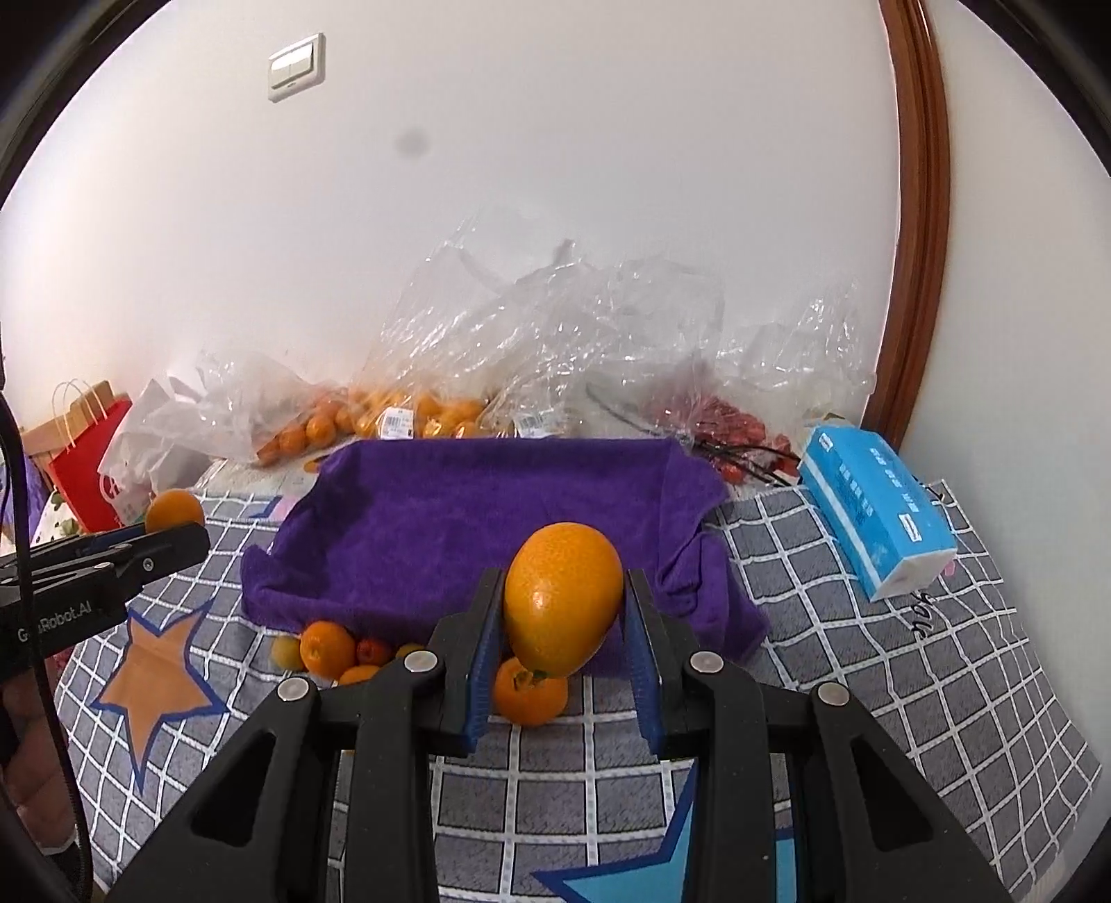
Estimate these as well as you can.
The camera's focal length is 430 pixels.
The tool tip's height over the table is 139 millimeters.
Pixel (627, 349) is 110 millimeters above the table.
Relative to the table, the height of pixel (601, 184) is 256 millimeters.
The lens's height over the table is 247 millimeters.
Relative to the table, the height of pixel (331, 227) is 248 millimeters.
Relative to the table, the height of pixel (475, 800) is 0 millimeters.
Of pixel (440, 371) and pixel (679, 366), pixel (440, 371) is lower.
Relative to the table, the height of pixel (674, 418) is 45 millimeters.
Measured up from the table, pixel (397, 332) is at 116 millimeters.
